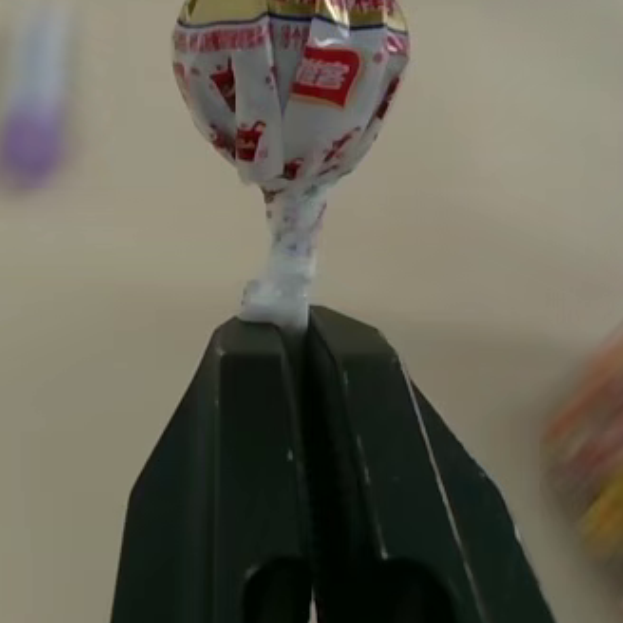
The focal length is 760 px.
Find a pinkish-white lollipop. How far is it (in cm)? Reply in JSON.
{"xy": [291, 56], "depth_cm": 9.1}
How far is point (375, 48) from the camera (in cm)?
9.1
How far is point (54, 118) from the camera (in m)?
0.32
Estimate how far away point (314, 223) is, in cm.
9.9
